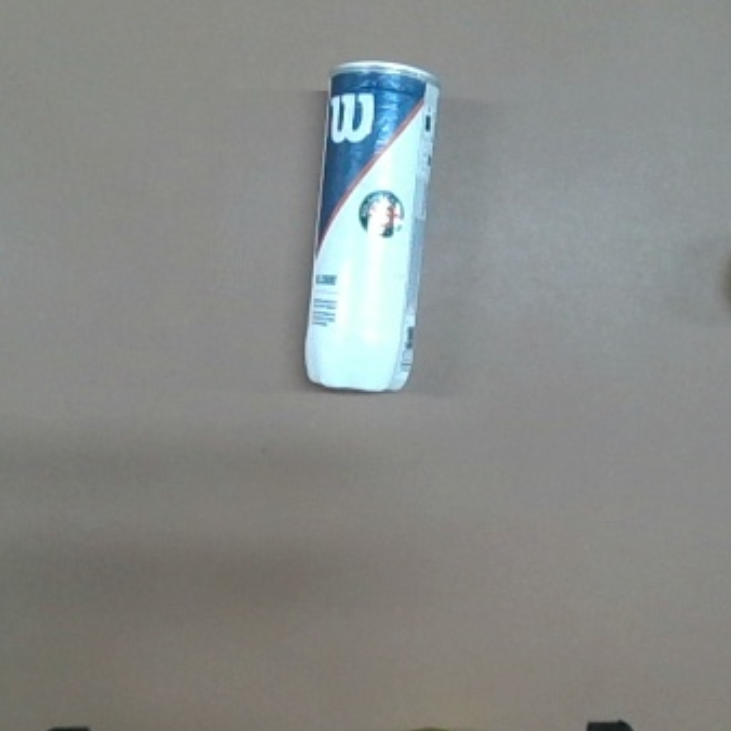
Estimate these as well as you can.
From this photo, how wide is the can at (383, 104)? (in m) 0.070 m
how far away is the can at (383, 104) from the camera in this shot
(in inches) 20.8 in
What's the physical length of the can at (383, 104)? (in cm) 20.7 cm
